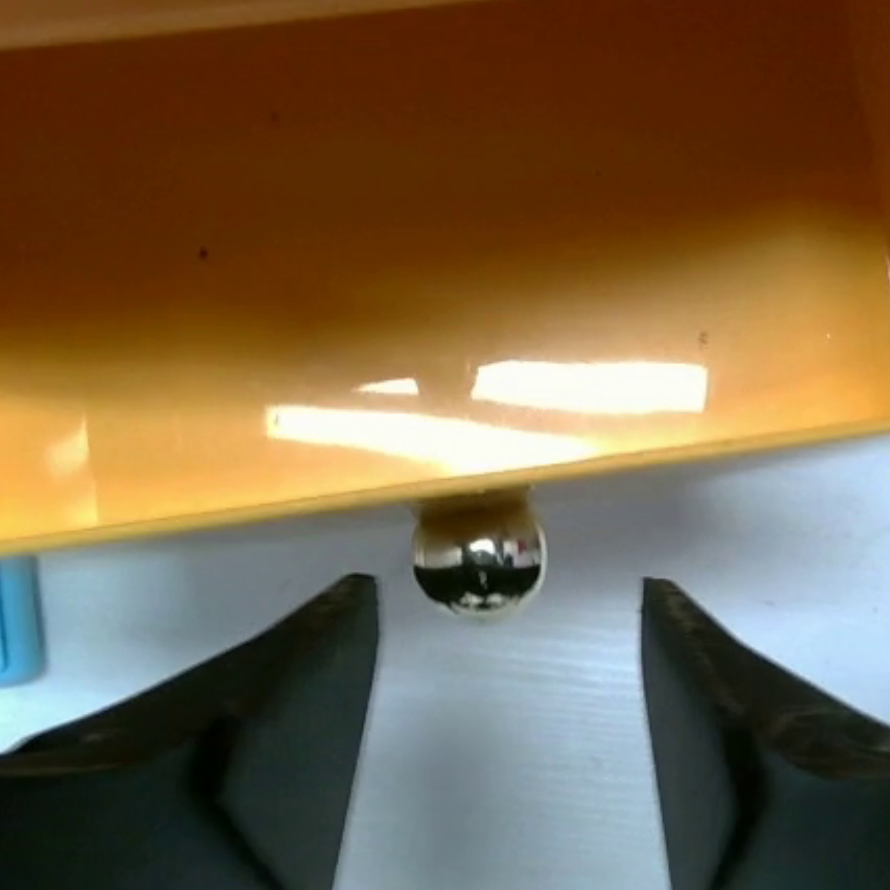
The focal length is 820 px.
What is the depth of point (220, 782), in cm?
7.9
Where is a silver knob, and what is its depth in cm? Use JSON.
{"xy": [479, 548], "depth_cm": 13.0}
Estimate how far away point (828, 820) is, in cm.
5.2
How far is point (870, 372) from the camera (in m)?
0.182
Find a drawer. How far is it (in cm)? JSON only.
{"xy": [220, 272], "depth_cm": 16.9}
